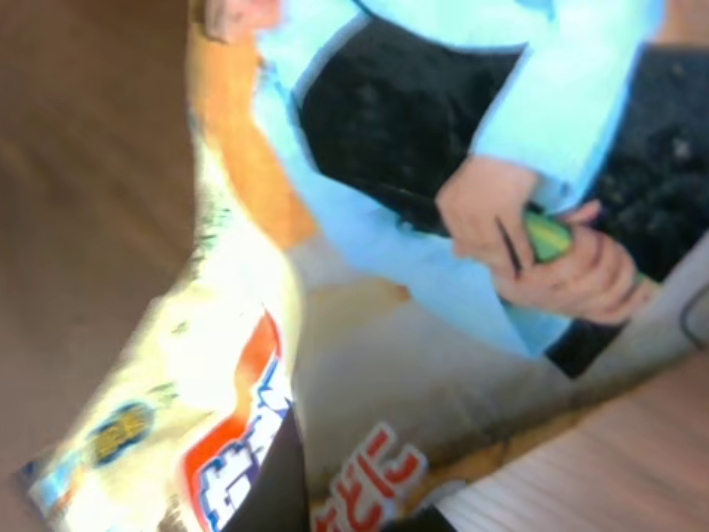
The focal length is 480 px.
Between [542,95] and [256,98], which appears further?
[256,98]

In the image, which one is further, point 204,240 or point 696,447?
point 204,240

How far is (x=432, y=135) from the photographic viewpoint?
124 millimetres

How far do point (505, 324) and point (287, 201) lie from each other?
0.064 meters

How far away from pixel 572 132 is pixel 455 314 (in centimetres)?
5.0

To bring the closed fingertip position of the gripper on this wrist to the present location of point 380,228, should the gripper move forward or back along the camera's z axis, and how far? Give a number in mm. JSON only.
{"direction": "forward", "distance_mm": 30}

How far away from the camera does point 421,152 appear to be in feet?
0.409

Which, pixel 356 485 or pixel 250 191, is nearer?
pixel 356 485

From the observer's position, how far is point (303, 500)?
0.196ft

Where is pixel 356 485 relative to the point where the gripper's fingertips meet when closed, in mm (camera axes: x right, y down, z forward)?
(8, -6, -31)

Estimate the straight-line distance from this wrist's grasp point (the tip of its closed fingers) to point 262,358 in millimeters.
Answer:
46

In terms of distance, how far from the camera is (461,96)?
0.121 metres

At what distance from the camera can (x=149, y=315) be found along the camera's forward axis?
0.167m

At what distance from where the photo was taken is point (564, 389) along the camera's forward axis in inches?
4.69

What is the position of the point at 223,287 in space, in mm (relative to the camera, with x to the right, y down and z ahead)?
(-40, 7, 145)

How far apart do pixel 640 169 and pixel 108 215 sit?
16.3 centimetres

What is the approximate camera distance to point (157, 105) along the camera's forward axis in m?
0.154

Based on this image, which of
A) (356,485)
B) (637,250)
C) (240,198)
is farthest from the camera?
(240,198)

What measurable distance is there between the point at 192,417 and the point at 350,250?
6.9 centimetres

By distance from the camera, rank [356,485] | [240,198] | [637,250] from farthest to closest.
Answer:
[240,198] > [637,250] > [356,485]

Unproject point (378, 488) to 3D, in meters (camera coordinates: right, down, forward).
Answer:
(0.003, 0.029, 0.062)

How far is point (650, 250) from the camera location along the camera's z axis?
0.113 m

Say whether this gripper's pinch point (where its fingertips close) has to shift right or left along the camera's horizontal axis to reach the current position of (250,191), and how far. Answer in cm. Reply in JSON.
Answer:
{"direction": "left", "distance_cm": 2.2}

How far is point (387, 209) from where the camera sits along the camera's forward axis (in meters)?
0.126

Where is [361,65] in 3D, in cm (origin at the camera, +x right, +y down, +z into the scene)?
(0.2, -5.3, 12.7)

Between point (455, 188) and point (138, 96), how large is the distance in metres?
0.111

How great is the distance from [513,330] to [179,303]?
101 millimetres
